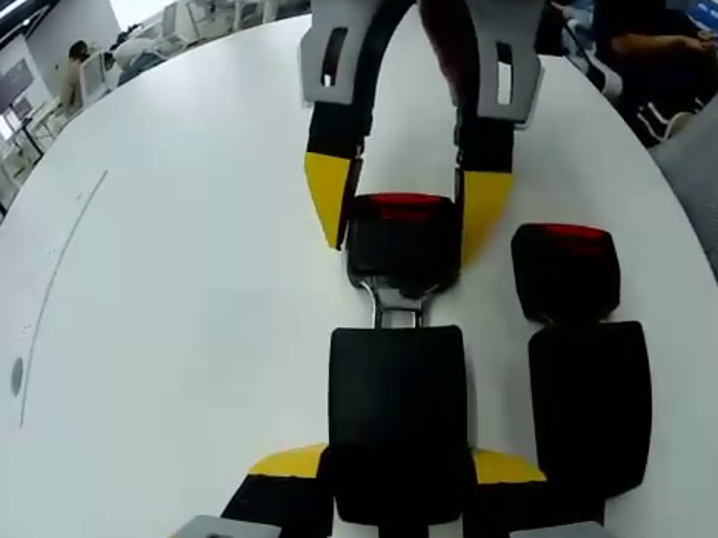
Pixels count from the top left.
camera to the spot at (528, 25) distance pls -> 9.3 centimeters.
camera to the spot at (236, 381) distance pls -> 14.3 centimeters.
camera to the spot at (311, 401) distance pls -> 13.5 centimeters.
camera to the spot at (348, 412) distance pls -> 10.4 centimeters.
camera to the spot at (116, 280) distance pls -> 19.0 centimeters.
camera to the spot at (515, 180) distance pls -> 18.4 centimeters.
